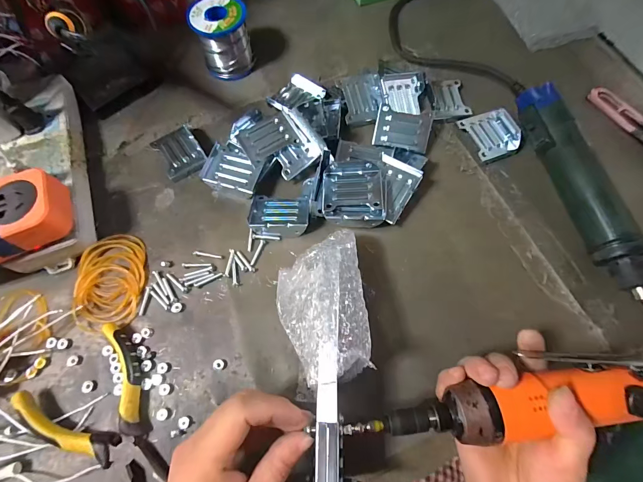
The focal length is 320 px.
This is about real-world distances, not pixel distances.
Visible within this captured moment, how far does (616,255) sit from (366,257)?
0.220m

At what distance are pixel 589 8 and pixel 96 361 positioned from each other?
696 mm

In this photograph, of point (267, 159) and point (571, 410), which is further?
point (267, 159)

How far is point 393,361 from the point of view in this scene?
280 mm

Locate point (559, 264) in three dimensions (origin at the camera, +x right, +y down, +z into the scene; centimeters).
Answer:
(23.0, 2.2, 31.2)

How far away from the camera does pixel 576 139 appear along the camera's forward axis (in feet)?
1.064

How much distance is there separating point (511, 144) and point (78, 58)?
1.701 feet

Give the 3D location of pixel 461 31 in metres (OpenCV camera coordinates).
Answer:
(0.183, -0.275, 0.422)

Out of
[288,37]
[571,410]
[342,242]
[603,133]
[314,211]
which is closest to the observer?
[571,410]

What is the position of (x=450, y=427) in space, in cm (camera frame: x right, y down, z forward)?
(8.4, 12.2, 21.0)

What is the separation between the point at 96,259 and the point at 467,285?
360 mm

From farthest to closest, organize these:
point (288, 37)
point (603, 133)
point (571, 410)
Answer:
point (288, 37), point (603, 133), point (571, 410)

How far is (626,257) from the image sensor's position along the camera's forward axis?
0.283 m

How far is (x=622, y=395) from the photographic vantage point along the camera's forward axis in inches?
8.19

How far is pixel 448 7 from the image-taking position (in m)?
0.428

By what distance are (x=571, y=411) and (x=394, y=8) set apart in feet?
1.565

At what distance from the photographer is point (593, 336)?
0.919 ft

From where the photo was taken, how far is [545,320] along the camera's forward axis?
29.2 cm

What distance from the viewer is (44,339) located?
29.0 centimetres

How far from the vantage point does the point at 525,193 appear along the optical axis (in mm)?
339

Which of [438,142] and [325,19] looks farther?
[325,19]

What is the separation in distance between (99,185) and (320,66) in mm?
296

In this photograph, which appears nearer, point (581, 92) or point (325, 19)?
point (581, 92)
